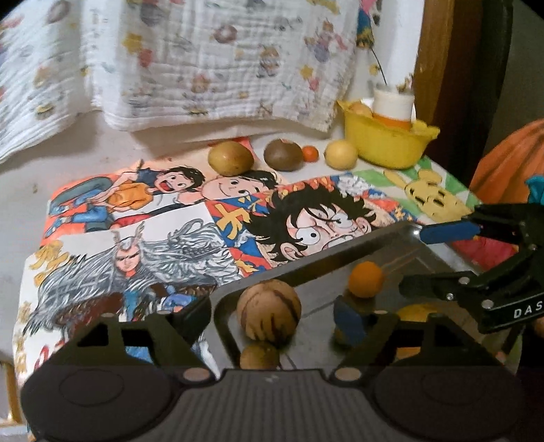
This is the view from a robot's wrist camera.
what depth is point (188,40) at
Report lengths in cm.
29.3cm
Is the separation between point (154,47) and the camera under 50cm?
yes
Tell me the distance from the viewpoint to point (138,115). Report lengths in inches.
11.5in
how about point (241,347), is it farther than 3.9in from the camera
yes
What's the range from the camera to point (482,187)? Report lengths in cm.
57.6cm
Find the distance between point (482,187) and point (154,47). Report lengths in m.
0.857m
